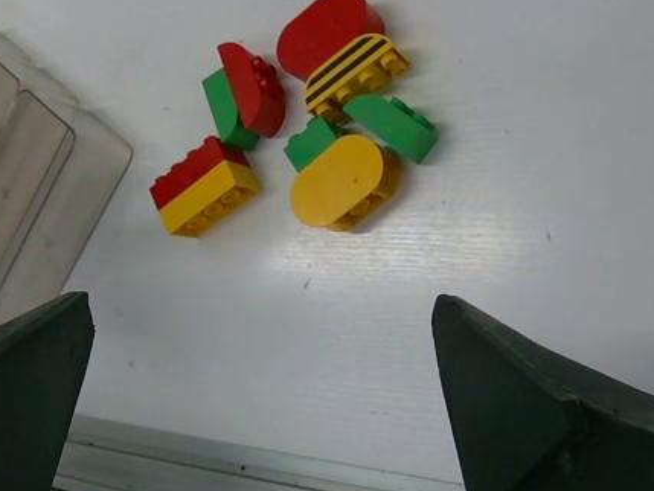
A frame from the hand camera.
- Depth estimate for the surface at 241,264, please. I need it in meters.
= 0.408
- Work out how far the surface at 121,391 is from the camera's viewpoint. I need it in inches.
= 17.6
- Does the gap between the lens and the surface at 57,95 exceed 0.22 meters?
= yes
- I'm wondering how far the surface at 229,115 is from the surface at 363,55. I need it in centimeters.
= 9.5
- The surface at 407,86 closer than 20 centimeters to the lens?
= no
